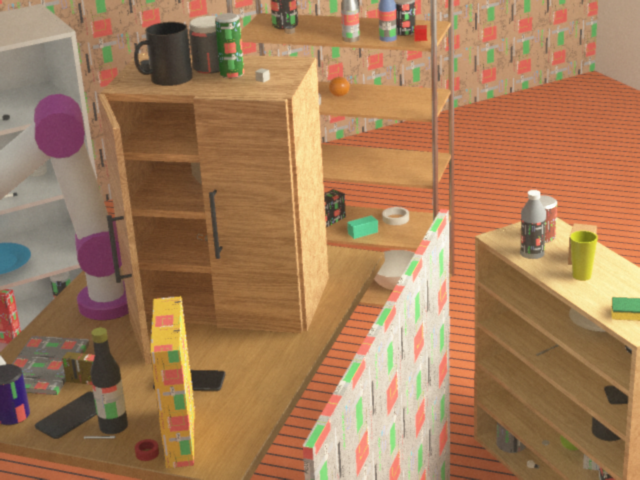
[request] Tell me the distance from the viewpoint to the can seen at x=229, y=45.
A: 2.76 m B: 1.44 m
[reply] A
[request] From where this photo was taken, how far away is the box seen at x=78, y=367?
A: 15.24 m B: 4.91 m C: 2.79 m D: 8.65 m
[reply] C
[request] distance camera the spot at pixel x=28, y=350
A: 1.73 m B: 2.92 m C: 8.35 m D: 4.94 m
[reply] B
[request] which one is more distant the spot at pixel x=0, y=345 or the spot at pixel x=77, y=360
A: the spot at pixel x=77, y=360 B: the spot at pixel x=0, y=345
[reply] B
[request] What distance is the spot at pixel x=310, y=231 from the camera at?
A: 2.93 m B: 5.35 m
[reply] A
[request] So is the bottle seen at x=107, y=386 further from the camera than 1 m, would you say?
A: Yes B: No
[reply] A
